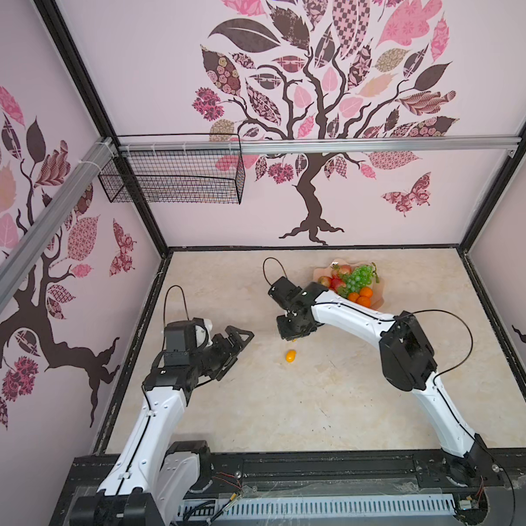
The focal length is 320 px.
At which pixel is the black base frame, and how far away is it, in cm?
(514, 494), 69.3 cm
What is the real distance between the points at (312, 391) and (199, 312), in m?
0.455
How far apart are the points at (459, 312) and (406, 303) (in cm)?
17.2
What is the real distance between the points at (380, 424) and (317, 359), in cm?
24.1
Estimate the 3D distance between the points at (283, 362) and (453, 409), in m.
0.466
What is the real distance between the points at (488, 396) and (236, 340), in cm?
71.3
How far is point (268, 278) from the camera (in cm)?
114.1
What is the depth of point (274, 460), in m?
0.786
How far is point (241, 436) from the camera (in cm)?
81.8
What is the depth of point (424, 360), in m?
0.604
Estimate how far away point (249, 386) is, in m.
0.902
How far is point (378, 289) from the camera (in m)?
1.053
